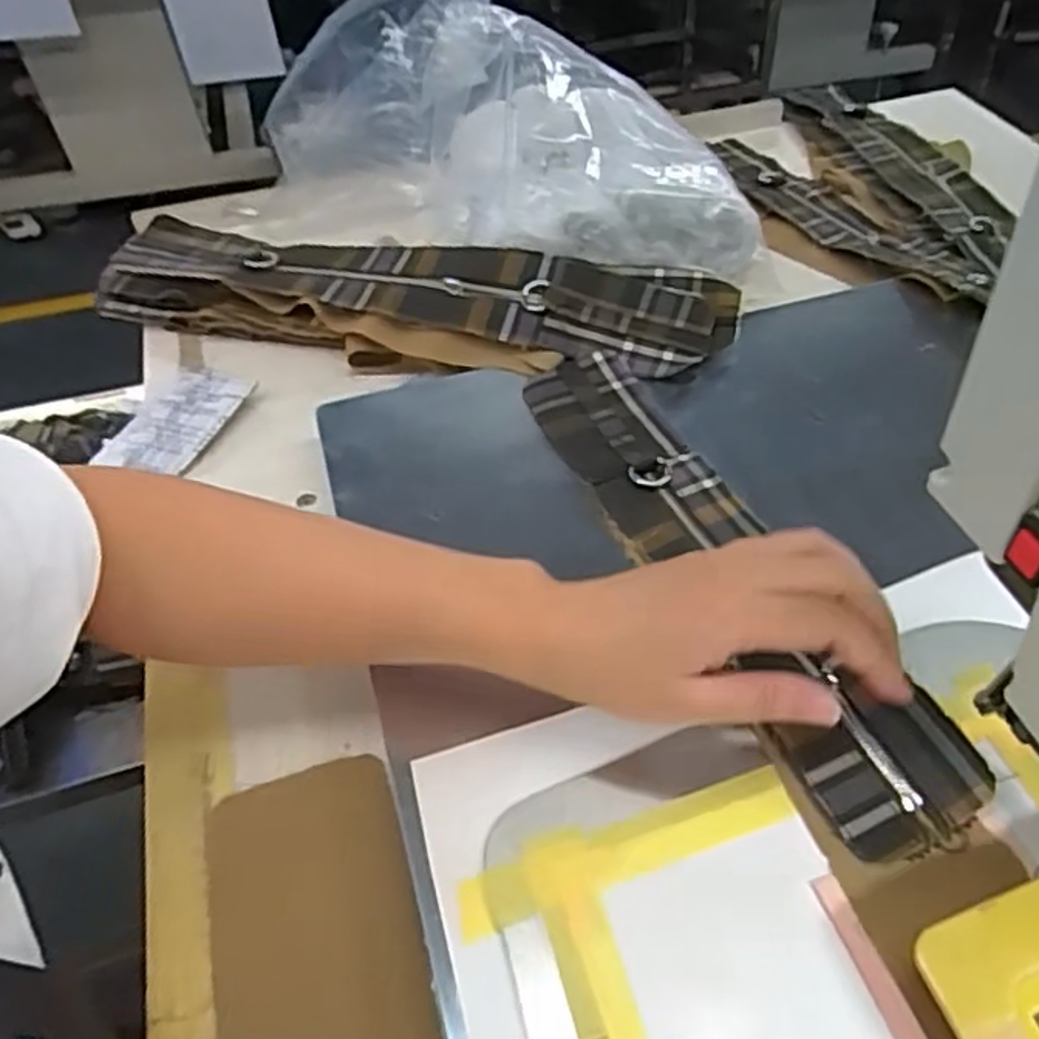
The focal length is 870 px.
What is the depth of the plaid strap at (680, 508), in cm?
45.9
